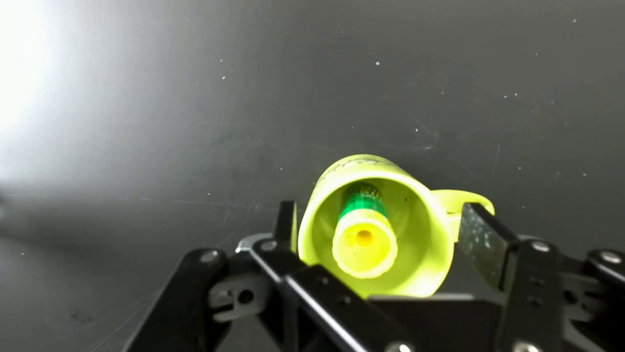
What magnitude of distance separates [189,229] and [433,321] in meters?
0.26

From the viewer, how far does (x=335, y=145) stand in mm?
289

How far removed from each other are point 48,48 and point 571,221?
1.460 ft

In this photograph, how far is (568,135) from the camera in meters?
0.28

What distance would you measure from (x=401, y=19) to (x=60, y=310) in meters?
0.39

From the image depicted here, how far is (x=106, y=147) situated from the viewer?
0.30 meters

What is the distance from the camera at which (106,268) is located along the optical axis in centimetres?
31.9

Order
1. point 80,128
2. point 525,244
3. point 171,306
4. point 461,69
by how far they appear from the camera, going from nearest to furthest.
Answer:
point 171,306 → point 525,244 → point 461,69 → point 80,128

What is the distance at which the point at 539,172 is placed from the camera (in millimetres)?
283

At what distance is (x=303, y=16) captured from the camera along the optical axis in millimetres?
274

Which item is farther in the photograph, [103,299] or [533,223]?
[103,299]

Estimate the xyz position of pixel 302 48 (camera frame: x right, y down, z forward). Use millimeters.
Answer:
(-9, -100, 278)

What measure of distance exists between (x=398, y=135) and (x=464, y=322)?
0.21 meters

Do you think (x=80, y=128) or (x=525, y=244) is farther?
(x=80, y=128)

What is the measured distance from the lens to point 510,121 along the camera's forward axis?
278 millimetres

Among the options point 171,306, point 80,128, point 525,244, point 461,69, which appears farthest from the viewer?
point 80,128

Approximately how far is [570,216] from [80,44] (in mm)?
417

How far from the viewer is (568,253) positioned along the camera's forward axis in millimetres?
294

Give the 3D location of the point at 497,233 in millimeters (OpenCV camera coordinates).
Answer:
(66, 20, 130)

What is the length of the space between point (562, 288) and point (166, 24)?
30.0 cm

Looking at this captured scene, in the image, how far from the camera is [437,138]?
283 millimetres

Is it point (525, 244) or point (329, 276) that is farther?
point (525, 244)

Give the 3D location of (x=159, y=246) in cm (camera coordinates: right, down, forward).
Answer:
(-13.5, 6.0, 31.3)
